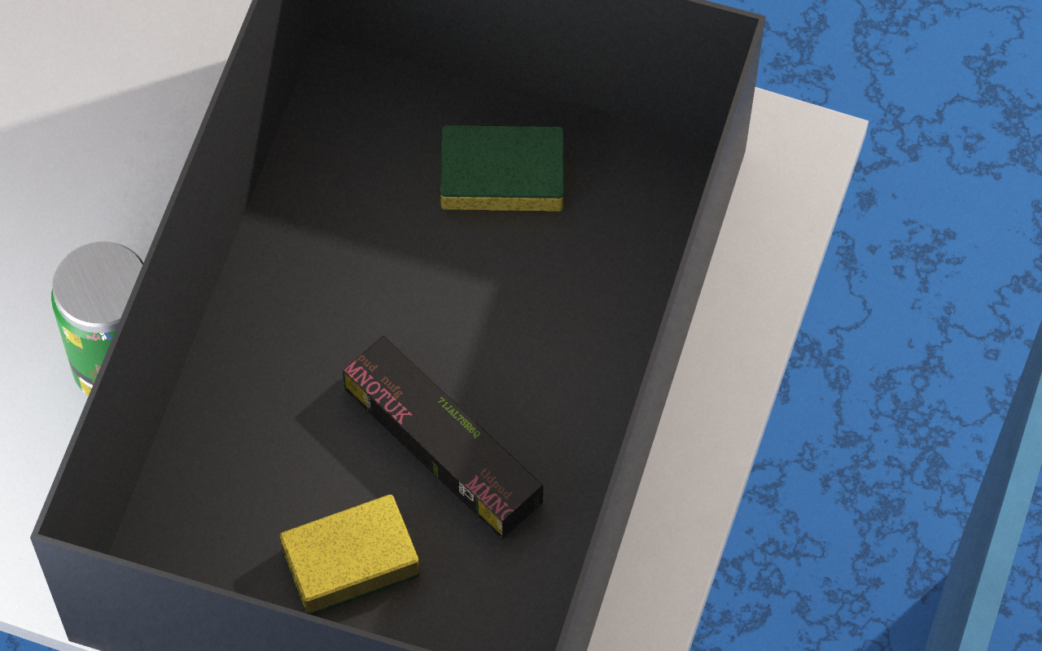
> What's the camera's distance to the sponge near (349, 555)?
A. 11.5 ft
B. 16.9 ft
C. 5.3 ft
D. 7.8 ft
D.
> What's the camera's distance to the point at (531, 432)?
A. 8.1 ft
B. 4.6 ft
A.
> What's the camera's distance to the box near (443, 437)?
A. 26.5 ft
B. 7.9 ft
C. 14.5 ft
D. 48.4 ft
B.
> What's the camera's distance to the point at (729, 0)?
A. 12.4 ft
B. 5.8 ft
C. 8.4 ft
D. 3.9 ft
A.
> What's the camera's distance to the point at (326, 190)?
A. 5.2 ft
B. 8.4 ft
B.
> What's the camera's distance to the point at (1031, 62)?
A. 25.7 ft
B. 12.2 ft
B.
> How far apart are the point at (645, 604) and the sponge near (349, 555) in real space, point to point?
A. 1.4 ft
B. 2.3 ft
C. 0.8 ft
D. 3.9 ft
C.
